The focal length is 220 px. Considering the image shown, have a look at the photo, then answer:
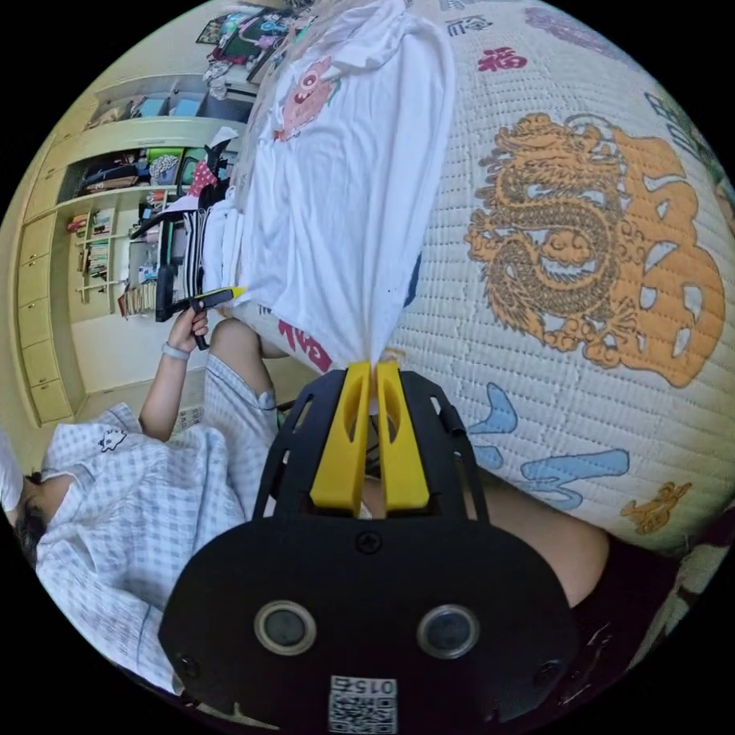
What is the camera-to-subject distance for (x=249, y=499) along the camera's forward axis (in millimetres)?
272

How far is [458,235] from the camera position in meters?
0.128

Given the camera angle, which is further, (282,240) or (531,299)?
(282,240)

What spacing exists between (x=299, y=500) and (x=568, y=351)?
0.464 feet

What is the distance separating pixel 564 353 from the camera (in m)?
0.094

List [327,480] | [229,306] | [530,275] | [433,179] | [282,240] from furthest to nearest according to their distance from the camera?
[229,306], [282,240], [433,179], [530,275], [327,480]

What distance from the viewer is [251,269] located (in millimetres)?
400

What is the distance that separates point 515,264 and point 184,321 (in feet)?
1.827

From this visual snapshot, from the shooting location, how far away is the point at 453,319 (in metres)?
0.144

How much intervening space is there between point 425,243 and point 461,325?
66 millimetres

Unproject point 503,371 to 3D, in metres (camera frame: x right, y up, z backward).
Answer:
(0.083, -0.002, -0.123)

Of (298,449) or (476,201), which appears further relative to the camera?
(476,201)

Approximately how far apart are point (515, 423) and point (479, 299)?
0.081 meters

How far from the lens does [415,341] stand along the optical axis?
172 mm

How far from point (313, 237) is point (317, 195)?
5.6 centimetres

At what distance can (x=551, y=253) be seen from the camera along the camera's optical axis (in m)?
0.089

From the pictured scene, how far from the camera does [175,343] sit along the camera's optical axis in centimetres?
39.3

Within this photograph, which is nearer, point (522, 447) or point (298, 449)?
point (298, 449)

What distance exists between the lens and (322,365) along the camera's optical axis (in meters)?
0.288

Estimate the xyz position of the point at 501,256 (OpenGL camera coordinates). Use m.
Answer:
(0.080, 0.067, -0.112)

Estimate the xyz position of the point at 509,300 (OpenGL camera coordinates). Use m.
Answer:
(0.083, 0.040, -0.113)

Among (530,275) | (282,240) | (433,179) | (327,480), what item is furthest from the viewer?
(282,240)

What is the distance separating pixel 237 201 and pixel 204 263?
0.821 ft
